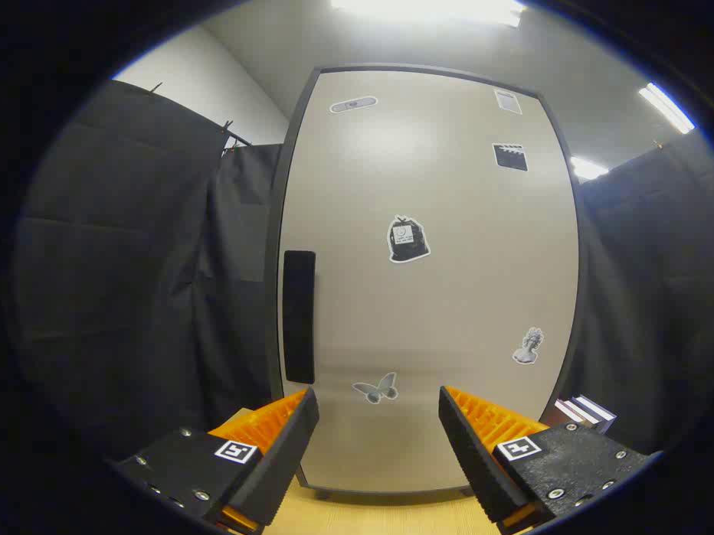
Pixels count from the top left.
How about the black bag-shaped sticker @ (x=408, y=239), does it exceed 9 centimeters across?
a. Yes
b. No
b
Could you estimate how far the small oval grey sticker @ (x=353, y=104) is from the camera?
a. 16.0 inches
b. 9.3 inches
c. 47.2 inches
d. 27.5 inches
b
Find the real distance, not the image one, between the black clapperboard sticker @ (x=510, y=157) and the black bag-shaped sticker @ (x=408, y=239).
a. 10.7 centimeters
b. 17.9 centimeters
b
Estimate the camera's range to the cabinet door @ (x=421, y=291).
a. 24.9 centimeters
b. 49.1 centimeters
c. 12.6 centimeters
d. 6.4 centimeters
a
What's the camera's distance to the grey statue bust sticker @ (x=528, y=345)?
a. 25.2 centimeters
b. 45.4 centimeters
a
